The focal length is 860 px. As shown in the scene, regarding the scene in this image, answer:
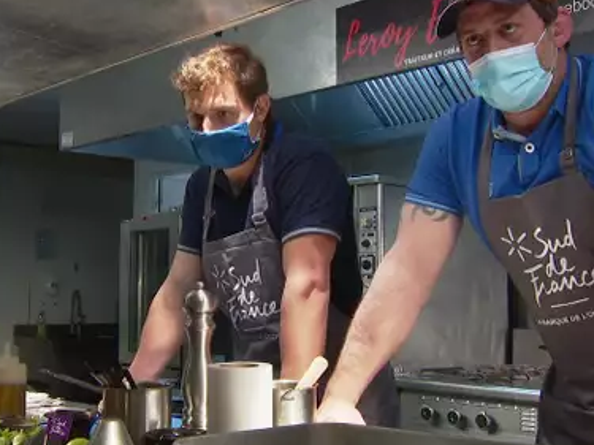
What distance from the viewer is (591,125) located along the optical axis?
134 cm

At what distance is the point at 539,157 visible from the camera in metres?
1.43

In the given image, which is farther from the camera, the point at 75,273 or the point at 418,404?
the point at 75,273

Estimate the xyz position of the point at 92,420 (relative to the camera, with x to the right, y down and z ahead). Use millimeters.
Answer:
(-309, 299, 1290)

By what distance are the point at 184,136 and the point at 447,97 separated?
1.22m

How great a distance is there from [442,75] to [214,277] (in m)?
1.16

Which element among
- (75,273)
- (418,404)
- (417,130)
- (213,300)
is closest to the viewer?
(213,300)

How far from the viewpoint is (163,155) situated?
410 centimetres

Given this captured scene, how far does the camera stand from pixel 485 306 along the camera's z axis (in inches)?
128

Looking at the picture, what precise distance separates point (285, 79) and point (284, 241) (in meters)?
1.31

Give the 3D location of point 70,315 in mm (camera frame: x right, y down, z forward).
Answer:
(-1791, 739, 6752)

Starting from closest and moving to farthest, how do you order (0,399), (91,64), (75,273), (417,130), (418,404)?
(0,399)
(91,64)
(418,404)
(417,130)
(75,273)

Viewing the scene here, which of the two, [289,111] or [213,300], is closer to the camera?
[213,300]

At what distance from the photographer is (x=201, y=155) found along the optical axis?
1818 mm

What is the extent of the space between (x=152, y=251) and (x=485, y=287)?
5.92ft

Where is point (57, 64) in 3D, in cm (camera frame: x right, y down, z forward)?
(-54, -36, 195)

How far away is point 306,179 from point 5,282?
5.25 m

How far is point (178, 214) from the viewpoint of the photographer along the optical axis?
160 inches

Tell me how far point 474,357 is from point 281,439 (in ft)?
8.37

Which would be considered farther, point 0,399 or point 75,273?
point 75,273

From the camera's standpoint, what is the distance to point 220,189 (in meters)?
1.96

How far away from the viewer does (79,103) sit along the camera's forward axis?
12.8 feet

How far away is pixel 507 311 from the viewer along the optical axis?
10.5ft
